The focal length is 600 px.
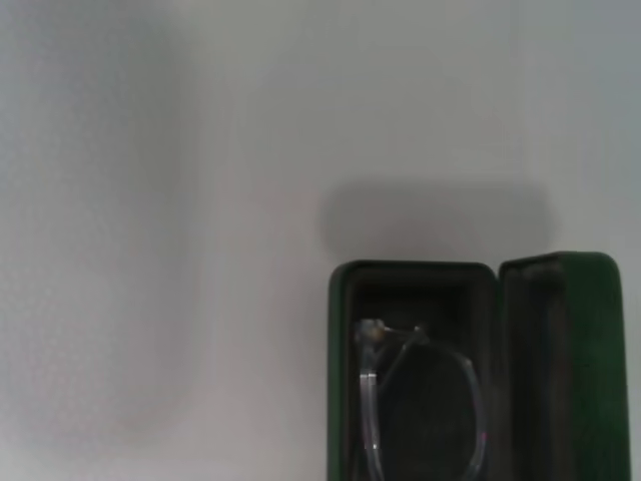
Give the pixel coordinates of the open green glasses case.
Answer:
(345, 370)

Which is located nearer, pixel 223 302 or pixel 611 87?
pixel 223 302

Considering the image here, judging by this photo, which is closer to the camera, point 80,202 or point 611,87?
point 80,202

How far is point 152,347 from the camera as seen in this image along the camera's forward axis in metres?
0.232

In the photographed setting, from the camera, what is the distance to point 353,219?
0.855 ft

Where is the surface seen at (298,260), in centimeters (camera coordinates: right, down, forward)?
(-1.2, 0.8, 25.2)

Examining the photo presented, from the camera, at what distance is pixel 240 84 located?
255 millimetres

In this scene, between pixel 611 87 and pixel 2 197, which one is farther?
pixel 611 87

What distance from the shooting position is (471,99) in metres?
0.285

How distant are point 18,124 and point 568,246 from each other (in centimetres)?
23.9

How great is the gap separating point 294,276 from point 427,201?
0.228 ft

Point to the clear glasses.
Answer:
[420,396]

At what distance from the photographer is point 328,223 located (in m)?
0.257

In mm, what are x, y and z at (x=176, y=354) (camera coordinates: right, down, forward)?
(-58, 43, 234)

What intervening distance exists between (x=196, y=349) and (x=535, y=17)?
22.7 cm

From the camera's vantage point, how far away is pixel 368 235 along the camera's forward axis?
0.261 meters

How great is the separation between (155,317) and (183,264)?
0.023 meters

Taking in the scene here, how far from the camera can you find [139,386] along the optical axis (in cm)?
22.8

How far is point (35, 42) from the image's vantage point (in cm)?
23.3
